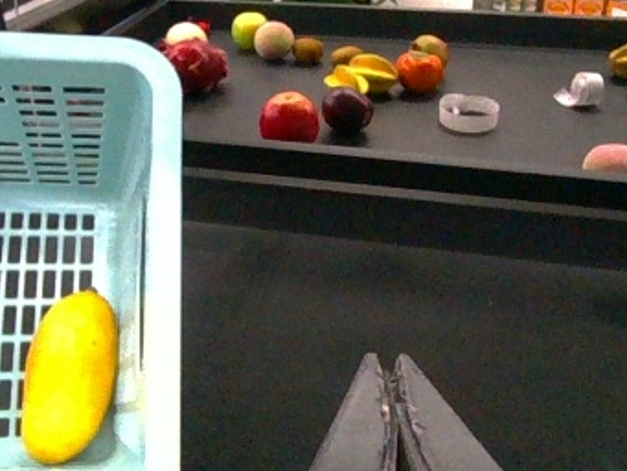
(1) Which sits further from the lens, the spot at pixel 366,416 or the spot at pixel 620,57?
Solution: the spot at pixel 620,57
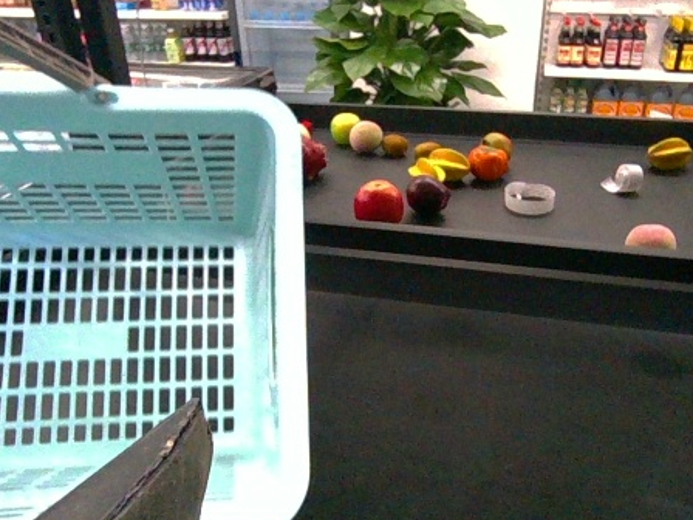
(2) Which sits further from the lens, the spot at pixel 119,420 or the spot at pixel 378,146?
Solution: the spot at pixel 378,146
